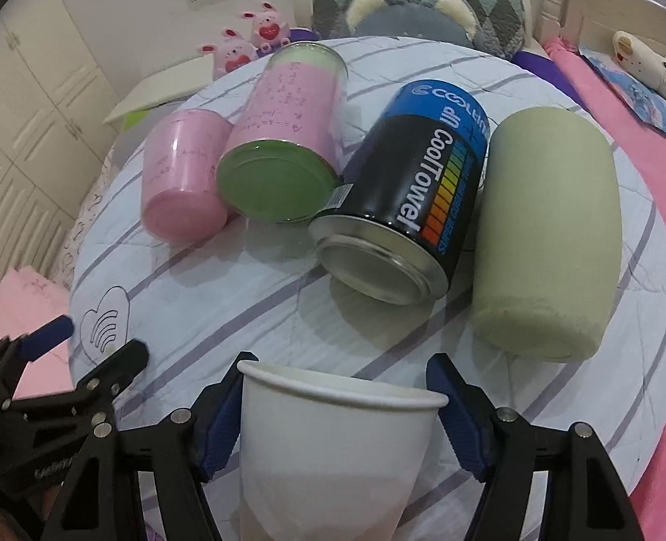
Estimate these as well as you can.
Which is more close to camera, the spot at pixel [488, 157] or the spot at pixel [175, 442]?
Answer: Between the spot at pixel [488, 157] and the spot at pixel [175, 442], the one more in the foreground is the spot at pixel [175, 442].
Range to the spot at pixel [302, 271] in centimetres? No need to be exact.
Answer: Measured from the camera, the spot at pixel [302, 271] is 16cm away.
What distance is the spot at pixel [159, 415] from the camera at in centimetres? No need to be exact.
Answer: The distance between the lens and the spot at pixel [159, 415] is 13cm.
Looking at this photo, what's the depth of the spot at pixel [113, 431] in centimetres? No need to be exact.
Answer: The photo places the spot at pixel [113, 431] at a depth of 6cm.
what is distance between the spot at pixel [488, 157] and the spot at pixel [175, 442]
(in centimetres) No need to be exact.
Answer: The real-world distance between the spot at pixel [488, 157] and the spot at pixel [175, 442] is approximately 17cm.
